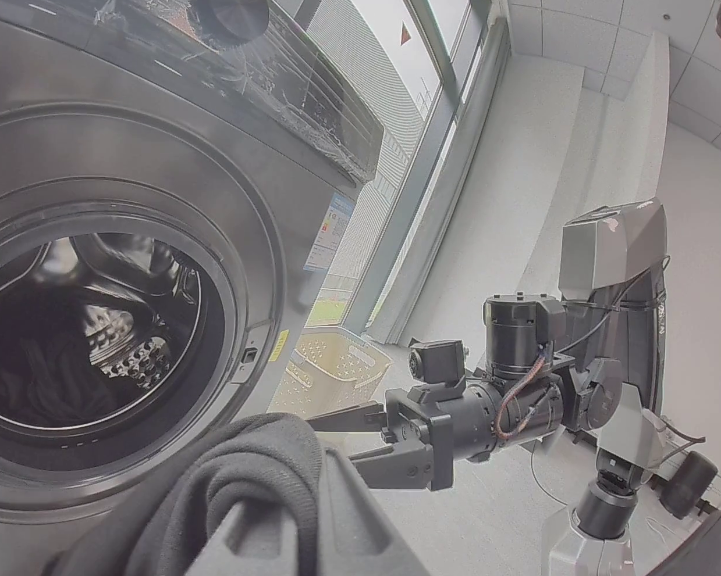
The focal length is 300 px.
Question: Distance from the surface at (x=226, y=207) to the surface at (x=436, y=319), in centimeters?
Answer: 228.7 centimetres

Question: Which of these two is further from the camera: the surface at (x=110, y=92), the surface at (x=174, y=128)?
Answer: the surface at (x=174, y=128)

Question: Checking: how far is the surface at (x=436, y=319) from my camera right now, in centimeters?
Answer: 240.0 centimetres

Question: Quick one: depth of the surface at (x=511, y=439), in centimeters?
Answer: 21.2 centimetres

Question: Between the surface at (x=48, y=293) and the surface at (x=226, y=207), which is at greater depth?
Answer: the surface at (x=48, y=293)

